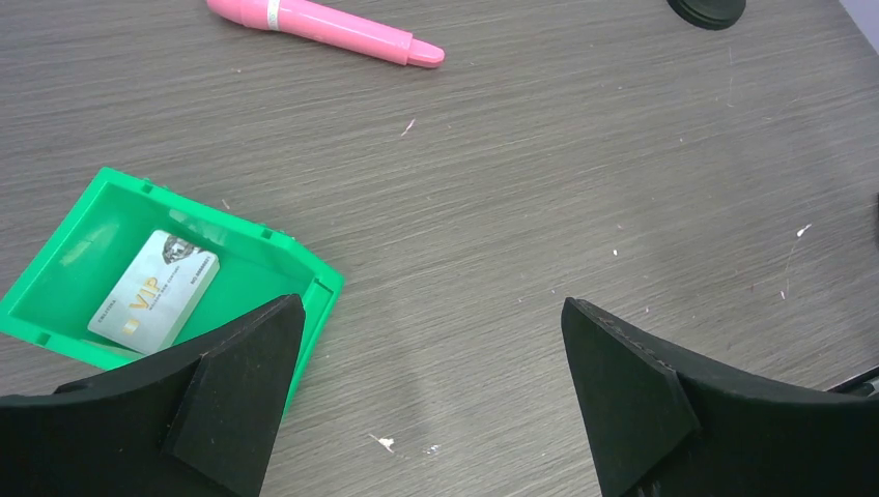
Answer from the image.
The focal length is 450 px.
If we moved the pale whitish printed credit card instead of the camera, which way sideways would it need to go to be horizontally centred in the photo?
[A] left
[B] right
B
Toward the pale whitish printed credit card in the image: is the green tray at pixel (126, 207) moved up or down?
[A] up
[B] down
B
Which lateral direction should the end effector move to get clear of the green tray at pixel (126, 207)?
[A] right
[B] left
A
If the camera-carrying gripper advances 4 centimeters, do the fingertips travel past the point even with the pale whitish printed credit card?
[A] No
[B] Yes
A
